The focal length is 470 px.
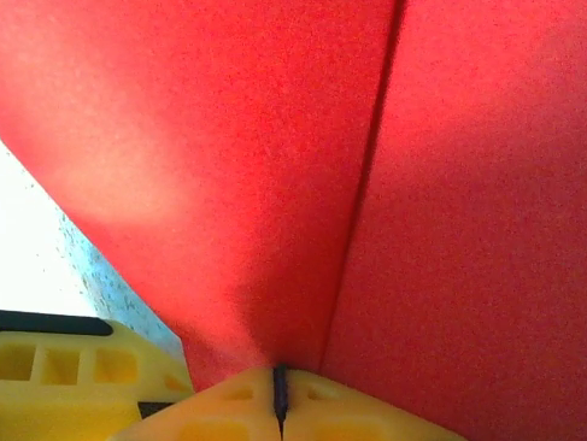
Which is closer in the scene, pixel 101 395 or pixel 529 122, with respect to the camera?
pixel 529 122

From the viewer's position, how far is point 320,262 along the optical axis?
0.076 meters

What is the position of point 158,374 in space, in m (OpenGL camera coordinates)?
(-0.032, -0.037, -0.111)

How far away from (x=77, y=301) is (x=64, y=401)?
0.088 meters

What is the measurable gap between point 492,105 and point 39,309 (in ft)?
0.765

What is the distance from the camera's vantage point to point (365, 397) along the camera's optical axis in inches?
3.03

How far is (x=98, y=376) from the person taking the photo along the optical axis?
4.24 inches

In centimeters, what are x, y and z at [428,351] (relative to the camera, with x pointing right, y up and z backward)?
(1.9, -1.8, -6.6)

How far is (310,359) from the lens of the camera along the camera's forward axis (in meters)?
0.086

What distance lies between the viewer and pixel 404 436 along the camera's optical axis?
0.065m

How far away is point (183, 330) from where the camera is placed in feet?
0.333

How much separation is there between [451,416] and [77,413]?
0.076 meters

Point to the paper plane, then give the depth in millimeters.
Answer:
(252, 142), 73 millimeters

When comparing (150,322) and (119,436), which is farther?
(150,322)

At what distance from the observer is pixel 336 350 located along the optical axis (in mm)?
80

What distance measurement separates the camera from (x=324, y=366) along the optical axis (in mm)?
84

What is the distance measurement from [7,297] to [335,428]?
26.9 centimetres

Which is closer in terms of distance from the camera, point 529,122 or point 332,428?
point 529,122
